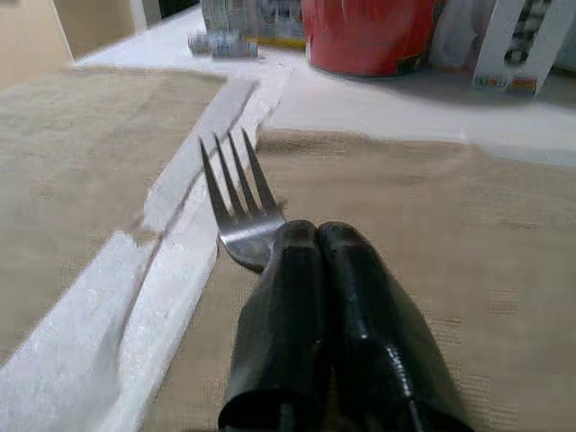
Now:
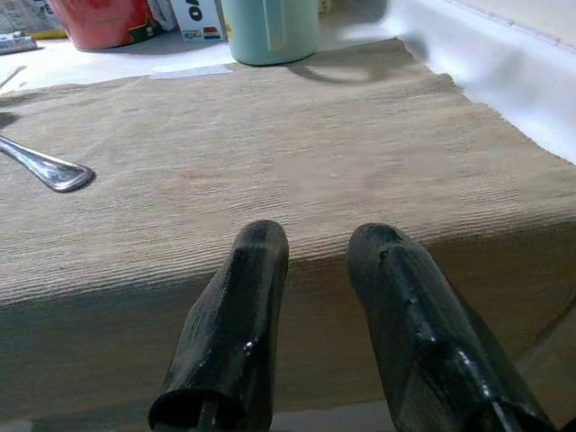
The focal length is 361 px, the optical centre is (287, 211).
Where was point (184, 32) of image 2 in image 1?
[477, 76]
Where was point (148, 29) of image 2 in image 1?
[418, 60]
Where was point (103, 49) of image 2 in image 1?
[351, 75]
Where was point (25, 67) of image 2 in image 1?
[258, 82]
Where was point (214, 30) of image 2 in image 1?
[531, 82]
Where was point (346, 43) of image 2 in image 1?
out of view
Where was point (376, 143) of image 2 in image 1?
out of view
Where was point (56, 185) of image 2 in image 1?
out of view
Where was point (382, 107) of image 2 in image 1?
out of view
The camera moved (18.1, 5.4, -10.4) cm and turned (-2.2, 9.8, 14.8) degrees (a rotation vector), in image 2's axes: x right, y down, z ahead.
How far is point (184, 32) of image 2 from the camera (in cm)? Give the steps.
Same point in image 1: (477, 76)
Lens distortion: small
With the camera's turn undone = (477, 76) rotated by (2.2, -9.8, -14.8) degrees = (368, 34)
Parallax in x = 368 − 184 = 184 px
Pixels from centre = 368 − 287 = 81 px
Depth = (focal length × move right − pixels from centre × move ahead) / parallax = (361 × 18.1 − 81 × (-10.4)) / 184 = (6534.1 − (-842.4)) / 184 = 7376.5 / 184 = 40.1 cm
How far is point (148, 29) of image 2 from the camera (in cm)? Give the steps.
Same point in image 1: (418, 60)
Lens distortion: small
With the camera's turn undone = (418, 60) rotated by (2.2, -9.8, -14.8) degrees = (311, 29)
Parallax in x = 311 − 148 = 163 px
Pixels from centre = 311 − 287 = 24 px
Depth = (focal length × move right − pixels from centre × move ahead) / parallax = (361 × 18.1 − 24 × (-10.4)) / 163 = (6534.1 − (-249.6)) / 163 = 6783.7 / 163 = 41.6 cm
